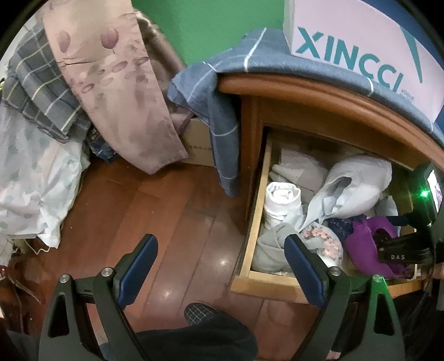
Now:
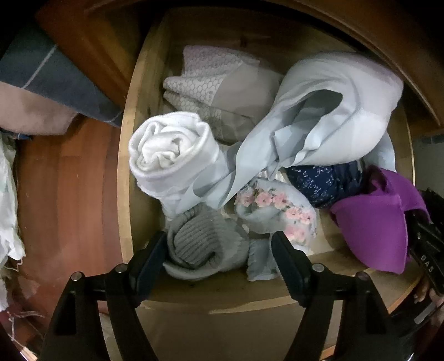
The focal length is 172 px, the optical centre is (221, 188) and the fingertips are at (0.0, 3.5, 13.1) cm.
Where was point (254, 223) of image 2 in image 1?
[310, 244]
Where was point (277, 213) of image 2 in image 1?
[322, 241]
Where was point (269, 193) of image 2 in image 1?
[319, 229]
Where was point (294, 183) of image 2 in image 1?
[331, 229]
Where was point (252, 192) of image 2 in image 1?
[311, 228]
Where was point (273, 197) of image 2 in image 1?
[321, 231]
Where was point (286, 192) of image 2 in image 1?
[327, 230]
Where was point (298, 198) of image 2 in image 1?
[333, 234]
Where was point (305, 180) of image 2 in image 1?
[337, 228]
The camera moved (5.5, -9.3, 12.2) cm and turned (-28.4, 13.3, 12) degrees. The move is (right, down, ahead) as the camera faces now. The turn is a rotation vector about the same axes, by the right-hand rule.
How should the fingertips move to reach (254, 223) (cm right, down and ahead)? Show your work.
Same point in image 1: (310, 244)
Lens distortion: too large to triangulate
Depth ≈ 14.3 cm
Right of the camera = (x - centre x) · depth / focal length = (254 - 221) · 14.3 / 172 = 2.7 cm
Down from the camera = (y - centre y) · depth / focal length = (223 - 188) · 14.3 / 172 = 2.9 cm
Offset = (right, down, depth) - fingertips = (2.7, 2.9, 14.3) - (0.0, 3.5, 13.1) = (2.7, -0.6, 1.2) cm
Between the fingers? maybe
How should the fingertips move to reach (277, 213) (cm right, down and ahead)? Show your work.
Same point in image 1: (322, 241)
Lens distortion: too large to triangulate
Depth ≈ 13.9 cm
Right of the camera ≈ 4.8 cm
Down from the camera ≈ 2.1 cm
Offset = (right, down, depth) - fingertips = (4.8, 2.1, 13.9) - (0.0, 3.5, 13.1) = (4.8, -1.4, 0.8) cm
Between the fingers? maybe
